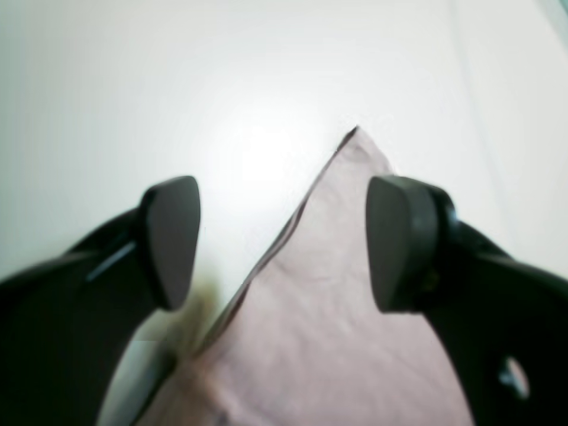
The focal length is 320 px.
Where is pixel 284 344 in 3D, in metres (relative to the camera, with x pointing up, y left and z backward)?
(-0.087, 0.000, -0.211)

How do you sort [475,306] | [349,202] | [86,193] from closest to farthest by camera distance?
1. [475,306]
2. [86,193]
3. [349,202]

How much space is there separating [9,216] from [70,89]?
80 mm

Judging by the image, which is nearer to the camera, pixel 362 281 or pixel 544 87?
pixel 362 281

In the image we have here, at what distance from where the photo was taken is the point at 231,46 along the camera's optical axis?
234mm

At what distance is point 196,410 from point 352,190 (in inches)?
7.08

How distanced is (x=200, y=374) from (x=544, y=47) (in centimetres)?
51.6

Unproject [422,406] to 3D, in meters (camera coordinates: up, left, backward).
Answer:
(-0.150, -0.108, -0.245)

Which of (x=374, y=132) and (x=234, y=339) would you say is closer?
(x=234, y=339)

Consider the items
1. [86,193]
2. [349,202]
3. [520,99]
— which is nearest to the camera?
[86,193]

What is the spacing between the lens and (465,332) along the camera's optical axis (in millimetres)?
72

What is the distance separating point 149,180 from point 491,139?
1.057 feet

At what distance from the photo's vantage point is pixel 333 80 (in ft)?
0.856

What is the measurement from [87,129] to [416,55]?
282 millimetres

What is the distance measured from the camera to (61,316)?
2.29 inches

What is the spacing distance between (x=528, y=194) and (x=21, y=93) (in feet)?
1.414

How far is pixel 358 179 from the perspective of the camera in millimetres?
255

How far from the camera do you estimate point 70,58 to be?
194 millimetres

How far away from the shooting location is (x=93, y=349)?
2.59 inches

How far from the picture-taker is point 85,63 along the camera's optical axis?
19.7 centimetres

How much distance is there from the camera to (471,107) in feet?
1.043

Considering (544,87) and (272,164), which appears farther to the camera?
(544,87)

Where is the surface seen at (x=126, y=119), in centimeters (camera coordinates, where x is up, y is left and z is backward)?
(5.8, 9.7, -20.0)
